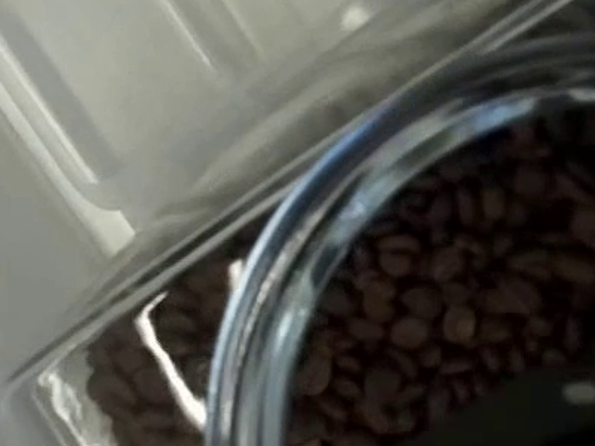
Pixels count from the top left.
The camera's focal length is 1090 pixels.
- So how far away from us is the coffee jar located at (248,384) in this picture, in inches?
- Approximately 6.4 inches
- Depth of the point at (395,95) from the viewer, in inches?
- Approximately 6.3 inches
